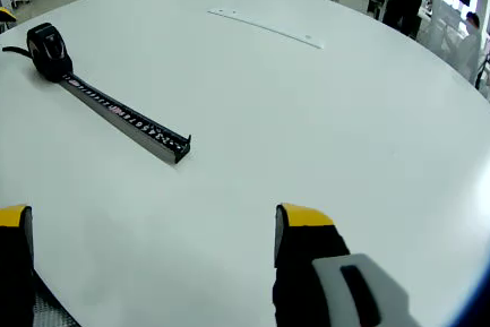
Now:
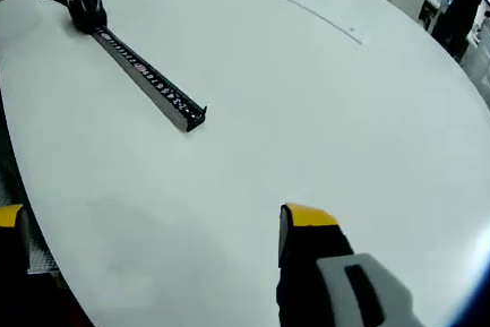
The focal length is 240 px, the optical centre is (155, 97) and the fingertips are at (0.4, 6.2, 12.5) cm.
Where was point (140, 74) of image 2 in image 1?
[117, 115]
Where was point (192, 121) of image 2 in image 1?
[179, 152]
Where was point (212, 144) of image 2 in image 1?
[201, 172]
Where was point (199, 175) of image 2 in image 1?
[196, 203]
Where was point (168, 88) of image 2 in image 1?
[147, 125]
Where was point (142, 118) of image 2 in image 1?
[125, 157]
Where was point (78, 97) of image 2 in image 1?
[57, 146]
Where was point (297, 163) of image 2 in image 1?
[282, 173]
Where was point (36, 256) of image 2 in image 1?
[42, 317]
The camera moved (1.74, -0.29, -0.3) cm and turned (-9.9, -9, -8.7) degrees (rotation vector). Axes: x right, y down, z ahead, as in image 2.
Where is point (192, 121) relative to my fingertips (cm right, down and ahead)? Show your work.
Same point in image 1: (179, 152)
Lens distortion: small
Without the rotation = (179, 152) rotated by (9.9, 9, 8.7) degrees = (211, 116)
Shift in x = 211 − 192 = 19 px
Pixels from centre = 211 − 155 = 56 px
Depth = (focal length × move right − pixels from centre × move ahead) / shift = (240 × 1.74 − 56 × (-0.3)) / 19 = (417.6 − (-16.8)) / 19 = 434.4 / 19 = 22.9 cm
Right of the camera = (x − centre x) × depth / focal length = (192 − 155) × 22.9 / 240 = 3.5 cm
Down from the camera = (y − centre y) × depth / focal length = (121 − 97) × 22.9 / 240 = 2.3 cm
Offset = (right, down, depth) − fingertips = (3.5, 2.3, 22.9) − (0.4, 6.2, 12.5) = (3.1, -3.9, 10.4) cm
Between the fingers? no
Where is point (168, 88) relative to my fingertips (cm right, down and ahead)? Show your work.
Same point in image 1: (147, 125)
Lens distortion: small
Without the rotation = (147, 125) rotated by (9.9, 9, 8.7) degrees = (184, 85)
Shift in x = 184 − 168 = 16 px
Pixels from centre = 184 − 155 = 29 px
Depth = (focal length × move right − pixels from centre × move ahead) / shift = (240 × 1.74 − 29 × (-0.3)) / 16 = (417.6 − (-8.7)) / 16 = 426.3 / 16 = 26.6 cm
Right of the camera = (x − centre x) × depth / focal length = (168 − 155) × 26.6 / 240 = 1.4 cm
Down from the camera = (y − centre y) × depth / focal length = (88 − 97) × 26.6 / 240 = -1.0 cm
Offset = (right, down, depth) − fingertips = (1.4, -1.0, 26.6) − (0.4, 6.2, 12.5) = (1.0, -7.2, 14.1) cm
Between the fingers? no
